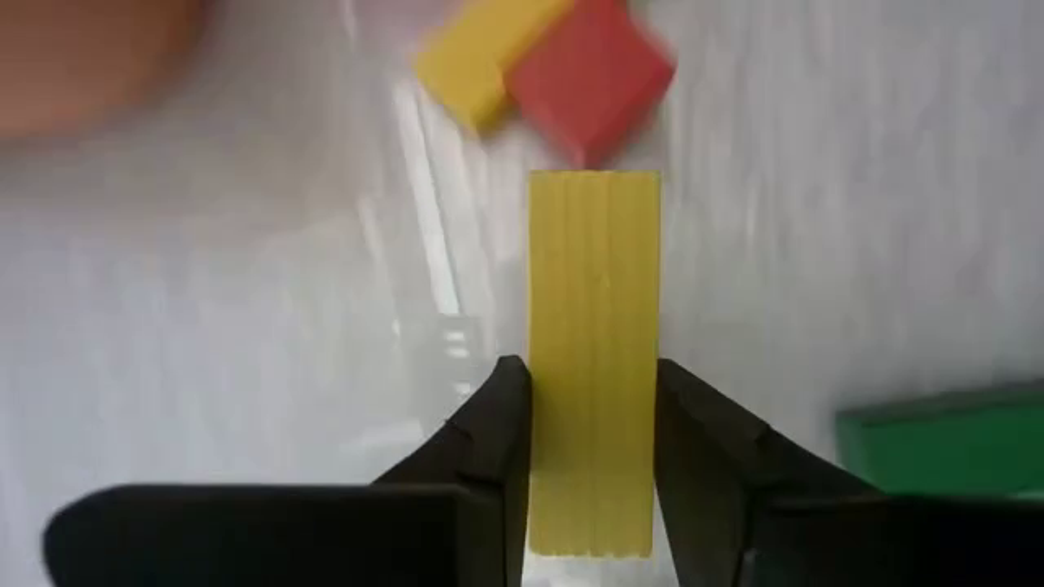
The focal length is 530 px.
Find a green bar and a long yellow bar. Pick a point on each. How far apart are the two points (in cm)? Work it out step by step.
Green bar: pixel (945, 439), depth ≈ 13.1 cm
Long yellow bar: pixel (594, 294), depth ≈ 9.4 cm
Gap in the image plane ≈ 10.0 cm
Depth gap = 13.1 − 9.4 = 3.7 cm
Total distance = √(gap in the image plane² + depth gap²) = √(10.0² + 3.7²) = 10.7 cm
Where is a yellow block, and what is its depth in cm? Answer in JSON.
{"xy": [482, 59], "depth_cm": 13.5}
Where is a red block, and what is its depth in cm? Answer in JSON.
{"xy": [591, 74], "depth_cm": 12.0}
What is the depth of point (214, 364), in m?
0.162
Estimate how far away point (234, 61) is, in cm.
15.8
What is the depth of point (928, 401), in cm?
14.4
